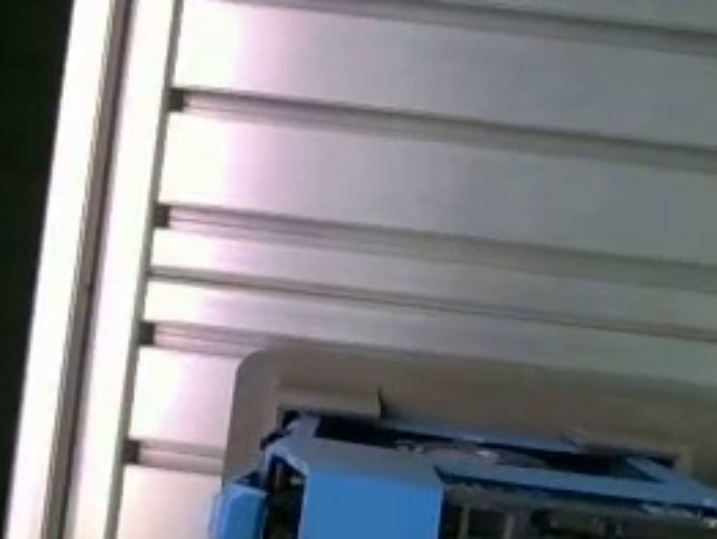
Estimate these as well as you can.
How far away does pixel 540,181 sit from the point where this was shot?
36.3 cm, roughly.

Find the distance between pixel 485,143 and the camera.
36.3 cm from the camera.

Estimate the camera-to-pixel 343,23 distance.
Close to 36.5 cm.

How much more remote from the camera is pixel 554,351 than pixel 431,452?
About 7.6 cm further away.

